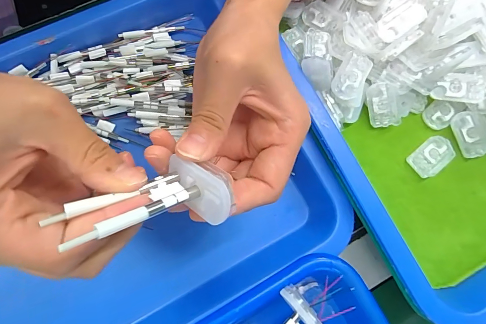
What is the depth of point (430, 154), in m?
0.25
